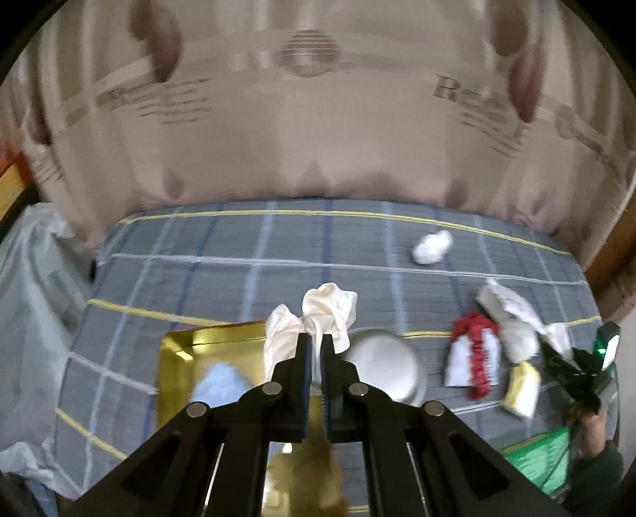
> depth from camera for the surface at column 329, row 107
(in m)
0.292 metres
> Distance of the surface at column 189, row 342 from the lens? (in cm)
26.1 centimetres
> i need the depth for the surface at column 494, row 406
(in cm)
22.2 centimetres
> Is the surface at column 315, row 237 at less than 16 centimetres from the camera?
No
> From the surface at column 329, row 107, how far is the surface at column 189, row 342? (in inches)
14.5 inches
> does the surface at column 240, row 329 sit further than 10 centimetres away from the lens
Yes
